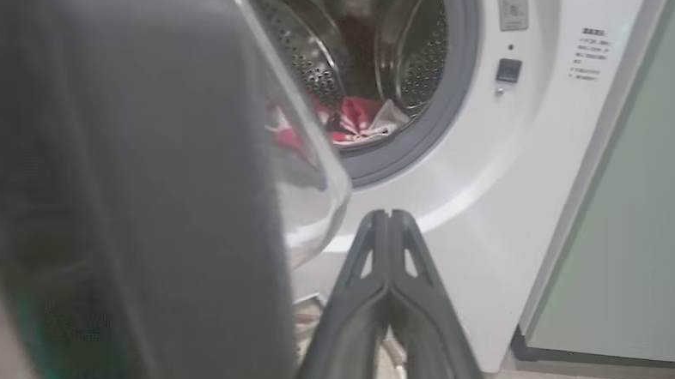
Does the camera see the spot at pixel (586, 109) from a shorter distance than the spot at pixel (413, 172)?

yes

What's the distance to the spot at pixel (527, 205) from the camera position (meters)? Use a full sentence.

Seen from the camera, the spot at pixel (527, 205) lies at a depth of 0.462 meters.

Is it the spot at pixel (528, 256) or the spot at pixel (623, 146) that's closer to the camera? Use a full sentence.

For the spot at pixel (528, 256) versus the spot at pixel (623, 146), closer to the camera is the spot at pixel (623, 146).

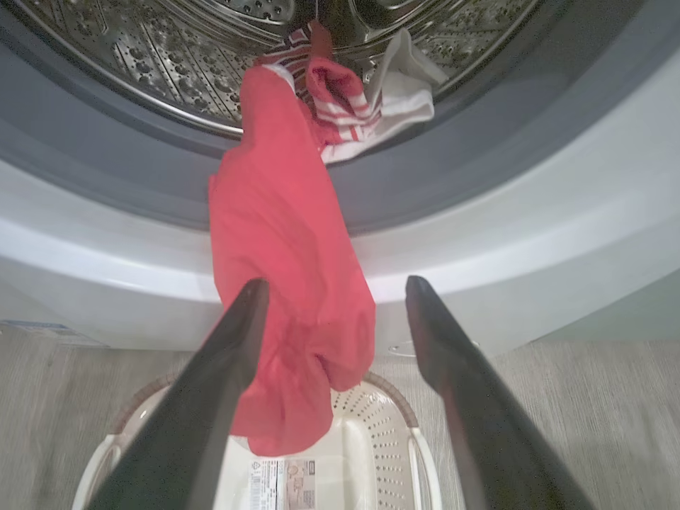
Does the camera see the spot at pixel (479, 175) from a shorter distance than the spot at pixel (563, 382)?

yes

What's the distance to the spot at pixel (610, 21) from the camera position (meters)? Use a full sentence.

Seen from the camera, the spot at pixel (610, 21) lies at a depth of 0.127 meters.

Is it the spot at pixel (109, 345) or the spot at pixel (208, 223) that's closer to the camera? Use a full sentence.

For the spot at pixel (109, 345) versus the spot at pixel (208, 223), closer to the camera is the spot at pixel (208, 223).

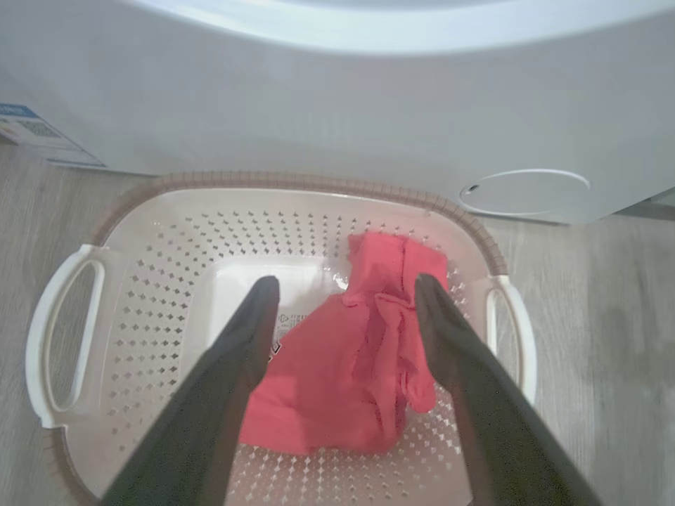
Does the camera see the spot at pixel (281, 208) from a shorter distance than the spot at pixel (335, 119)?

no

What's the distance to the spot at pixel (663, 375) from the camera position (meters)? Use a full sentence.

Seen from the camera, the spot at pixel (663, 375) lies at a depth of 0.376 meters.

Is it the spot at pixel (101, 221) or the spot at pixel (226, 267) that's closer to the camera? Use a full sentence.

For the spot at pixel (101, 221) versus the spot at pixel (226, 267), closer to the camera is the spot at pixel (101, 221).

